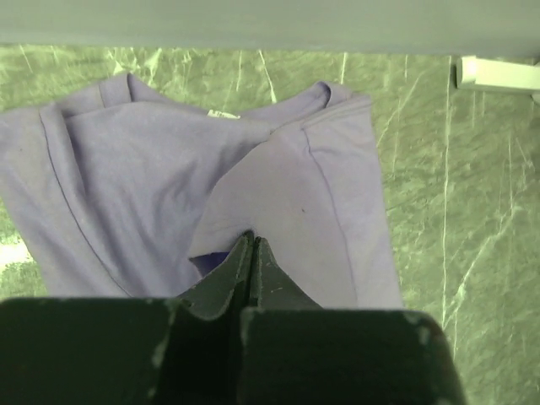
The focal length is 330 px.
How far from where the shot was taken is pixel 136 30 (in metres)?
0.242

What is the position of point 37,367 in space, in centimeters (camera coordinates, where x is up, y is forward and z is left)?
(-1.5, 3.0, 2.1)

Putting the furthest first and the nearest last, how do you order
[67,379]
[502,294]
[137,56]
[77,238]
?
1. [502,294]
2. [137,56]
3. [77,238]
4. [67,379]

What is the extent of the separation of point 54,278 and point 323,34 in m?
0.291

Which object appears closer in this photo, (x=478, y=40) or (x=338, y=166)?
(x=338, y=166)

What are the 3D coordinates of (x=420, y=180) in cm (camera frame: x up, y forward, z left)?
(2.6, 35.5, -16.4)

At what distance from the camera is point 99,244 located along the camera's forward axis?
0.720ft

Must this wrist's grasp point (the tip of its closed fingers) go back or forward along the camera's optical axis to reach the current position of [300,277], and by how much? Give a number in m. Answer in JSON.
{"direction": "forward", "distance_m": 0.114}

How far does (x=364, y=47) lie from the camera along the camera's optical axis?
0.332 meters

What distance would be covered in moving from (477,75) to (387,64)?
0.106 meters

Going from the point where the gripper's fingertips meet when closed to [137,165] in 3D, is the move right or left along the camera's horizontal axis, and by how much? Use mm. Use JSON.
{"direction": "left", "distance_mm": 87}

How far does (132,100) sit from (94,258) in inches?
4.58

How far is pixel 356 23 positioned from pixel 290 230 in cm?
19.1

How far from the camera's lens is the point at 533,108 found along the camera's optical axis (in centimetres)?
43.9

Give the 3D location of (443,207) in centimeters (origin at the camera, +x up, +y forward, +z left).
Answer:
(-0.3, 36.6, -19.5)

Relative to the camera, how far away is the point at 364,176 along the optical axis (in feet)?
0.978

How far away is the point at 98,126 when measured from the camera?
0.226 m

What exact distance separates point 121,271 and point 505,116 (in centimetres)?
47.4

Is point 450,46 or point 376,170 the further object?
point 450,46

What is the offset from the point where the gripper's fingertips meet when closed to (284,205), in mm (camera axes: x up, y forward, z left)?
(17, 112, -19)

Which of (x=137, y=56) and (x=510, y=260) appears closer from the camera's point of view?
(x=137, y=56)

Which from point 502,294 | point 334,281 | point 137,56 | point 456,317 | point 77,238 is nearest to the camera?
point 77,238

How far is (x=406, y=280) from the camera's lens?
0.341m

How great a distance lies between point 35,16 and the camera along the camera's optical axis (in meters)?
0.211

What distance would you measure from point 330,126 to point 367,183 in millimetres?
62

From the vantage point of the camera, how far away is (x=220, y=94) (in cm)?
27.4

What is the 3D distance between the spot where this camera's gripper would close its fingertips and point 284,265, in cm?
11.1
